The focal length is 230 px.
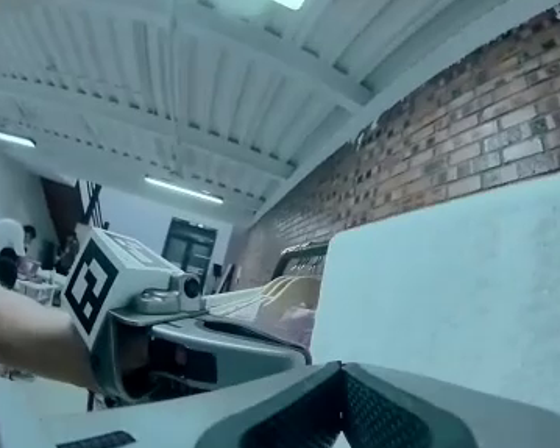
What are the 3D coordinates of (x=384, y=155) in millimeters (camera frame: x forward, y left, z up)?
(1021, -480, 337)

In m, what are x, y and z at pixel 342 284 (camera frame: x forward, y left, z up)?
(0.284, -0.078, -0.078)

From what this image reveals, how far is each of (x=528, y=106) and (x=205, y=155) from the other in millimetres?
3307

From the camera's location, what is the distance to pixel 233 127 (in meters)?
2.496

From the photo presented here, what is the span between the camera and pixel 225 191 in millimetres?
3930

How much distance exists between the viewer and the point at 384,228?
0.243 metres

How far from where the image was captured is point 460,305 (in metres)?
0.127

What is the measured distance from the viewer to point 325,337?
0.279 metres

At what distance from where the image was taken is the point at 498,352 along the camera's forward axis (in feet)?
0.292

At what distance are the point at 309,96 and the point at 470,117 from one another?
141.9 centimetres

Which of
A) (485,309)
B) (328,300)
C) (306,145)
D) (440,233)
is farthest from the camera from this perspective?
(306,145)

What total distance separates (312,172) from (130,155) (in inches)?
132.11

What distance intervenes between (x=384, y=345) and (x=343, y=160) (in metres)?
1.391

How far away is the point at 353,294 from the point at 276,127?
230.1 cm

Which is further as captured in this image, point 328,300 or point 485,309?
point 328,300

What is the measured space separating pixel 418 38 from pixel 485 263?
1.560m

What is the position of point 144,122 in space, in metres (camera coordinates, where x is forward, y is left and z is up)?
(2.549, 1.569, 1.143)

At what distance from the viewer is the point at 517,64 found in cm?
43.3

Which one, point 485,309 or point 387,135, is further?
point 387,135

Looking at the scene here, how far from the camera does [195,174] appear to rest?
382.0 centimetres

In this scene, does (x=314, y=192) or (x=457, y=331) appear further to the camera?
(x=314, y=192)

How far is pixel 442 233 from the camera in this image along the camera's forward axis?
0.539ft

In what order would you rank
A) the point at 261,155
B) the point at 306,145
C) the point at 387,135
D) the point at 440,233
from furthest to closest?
the point at 261,155, the point at 306,145, the point at 387,135, the point at 440,233
